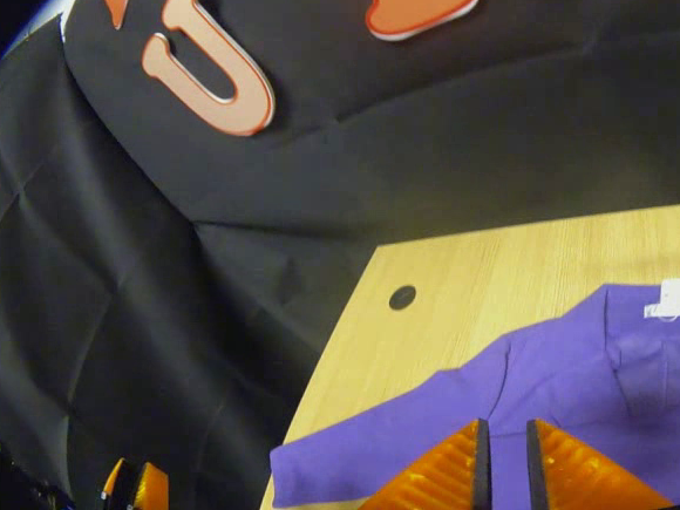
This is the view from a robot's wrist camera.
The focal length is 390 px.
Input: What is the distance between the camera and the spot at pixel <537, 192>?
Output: ~46.6cm
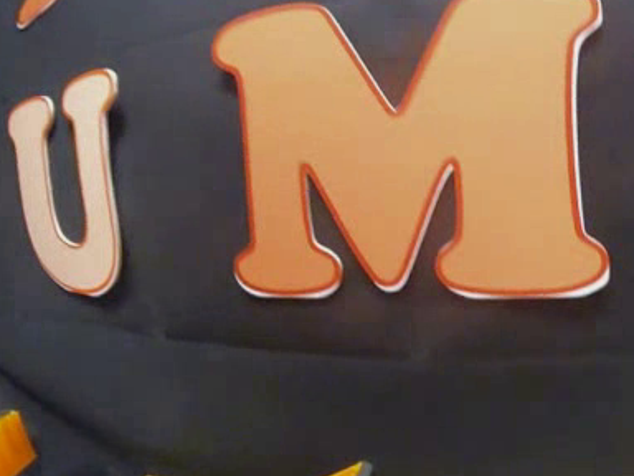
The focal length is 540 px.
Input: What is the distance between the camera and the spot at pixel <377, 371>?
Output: ~53.2cm
